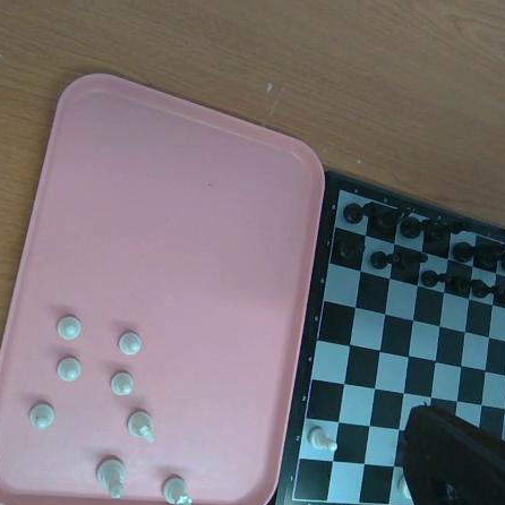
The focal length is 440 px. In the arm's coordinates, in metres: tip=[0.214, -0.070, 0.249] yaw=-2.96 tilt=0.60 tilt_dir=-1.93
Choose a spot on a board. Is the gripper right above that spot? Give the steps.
Board: at (394, 344)
Going straight down, the gripper lands at: (90, 344)
Error right in the image ≈ 0.258 m
Error up in the image ≈ -0.007 m
Image right, in the arm's axes = (cos(yaw), sin(yaw)) = (cos(-2.96), sin(-2.96)) = (-0.984, -0.181)
Image up, in the arm's axes = (-sin(yaw), cos(yaw)) = (0.181, -0.984)
Move = error right * image right + error up * image up = 0.258 * (-0.984, -0.181) + (-0.007) * (0.181, -0.984) = (-0.255, -0.040) m
Goal = tip + move = (0.214, -0.070) + (-0.255, -0.040) = (-0.041, -0.110) m
Distance to move = sqrt((-0.255)^2 + (-0.040)^2) = 0.258 m
Lined up (within 0.02 m)? 0.258 >= 0.02, so no
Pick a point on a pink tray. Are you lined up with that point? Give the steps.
Pink tray: at (172, 231)
Going straight down, the gripper lands at: (90, 344)
Error right in the image ≈ 0.060 m
Error up in the image ≈ 0.084 m
Image right, in the arm's axes = (cos(yaw), sin(yaw)) = (cos(-2.96), sin(-2.96)) = (-0.984, -0.181)
Image up, in the arm's axes = (-sin(yaw), cos(yaw)) = (0.181, -0.984)
Move = error right * image right + error up * image up = 0.060 * (-0.984, -0.181) + 0.084 * (0.181, -0.984) = (-0.044, -0.094) m
Goal = tip + move = (0.214, -0.070) + (-0.044, -0.094) = (0.170, -0.164) m
Distance to move = sqrt((-0.044)^2 + (-0.094)^2) = 0.104 m
Lined up (within 0.02 m)? 0.104 >= 0.02, so no
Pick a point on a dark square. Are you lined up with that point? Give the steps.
Dark square: at (376, 476)
Going straight down, the gripper lands at: (90, 344)
Error right in the image ≈ 0.237 m
Error up in the image ≈ -0.117 m
Image right, in the arm's axes = (cos(yaw), sin(yaw)) = (cos(-2.96), sin(-2.96)) = (-0.984, -0.181)
Image up, in the arm's axes = (-sin(yaw), cos(yaw)) = (0.181, -0.984)
Move = error right * image right + error up * image up = 0.237 * (-0.984, -0.181) + (-0.117) * (0.181, -0.984) = (-0.254, 0.072) m
Goal = tip + move = (0.214, -0.070) + (-0.254, 0.072) = (-0.040, 0.002) m
Distance to move = sqrt((-0.254)^2 + 0.072^2) = 0.264 m
Lined up (within 0.02 m)? 0.264 >= 0.02, so no
